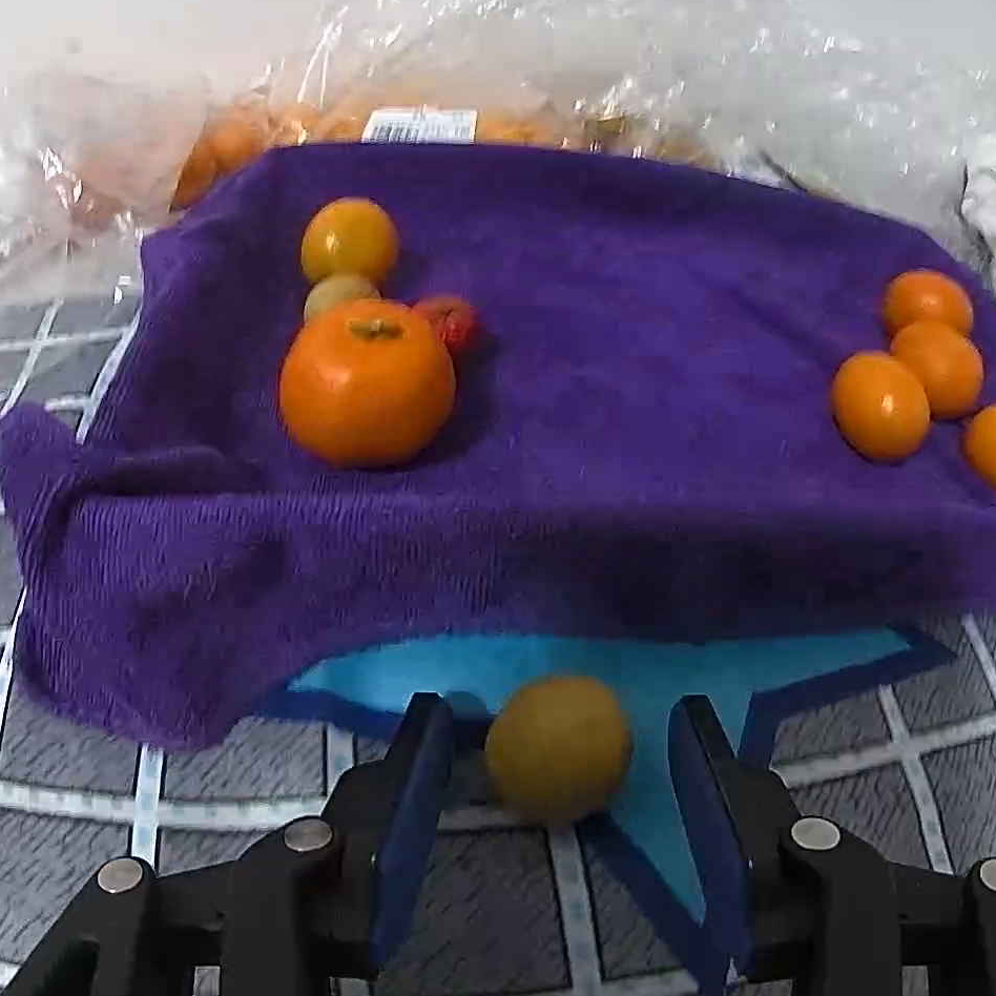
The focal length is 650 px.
Where along the depth axis is the large tangerine at <368, 394>, counting from the camera in meters? A rough figure will do. Leave out the unit.
0.13
Which one is less deep in the scene, the purple towel at <624, 406> or the yellowish citrus fruit at <559, 747>?
yellowish citrus fruit
Straight-line distance, the yellowish citrus fruit at <559, 747> to the large tangerine at <368, 394> in meters? A rough figure will do. Leave out the unit.
0.08
